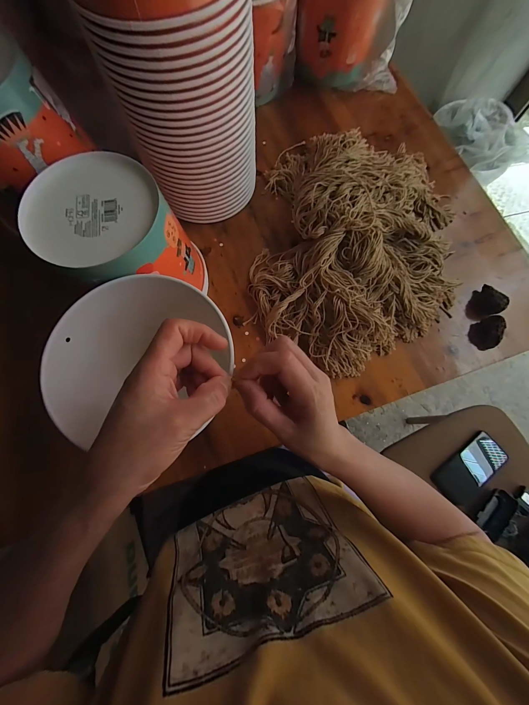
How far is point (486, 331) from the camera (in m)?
0.36
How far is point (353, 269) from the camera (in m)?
0.35
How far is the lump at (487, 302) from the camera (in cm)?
38.5
